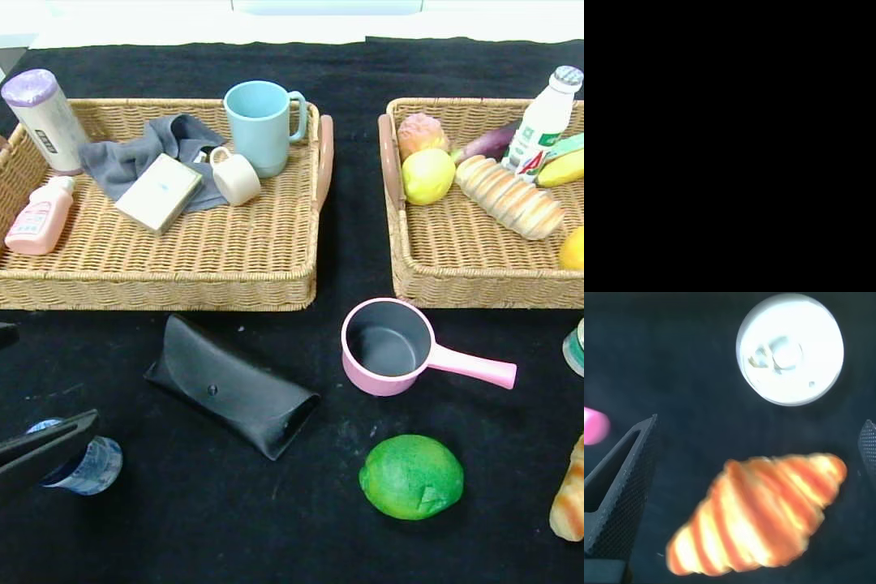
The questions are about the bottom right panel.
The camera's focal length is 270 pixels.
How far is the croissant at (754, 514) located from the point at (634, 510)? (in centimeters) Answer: 9.5 centimeters
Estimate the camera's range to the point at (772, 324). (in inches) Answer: 6.9 inches
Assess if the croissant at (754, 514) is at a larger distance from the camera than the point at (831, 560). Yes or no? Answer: No
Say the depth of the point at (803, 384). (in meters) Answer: 0.177 meters
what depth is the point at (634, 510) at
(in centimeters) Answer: 10.0 centimeters
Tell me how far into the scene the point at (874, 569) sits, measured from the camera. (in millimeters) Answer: 208 millimeters
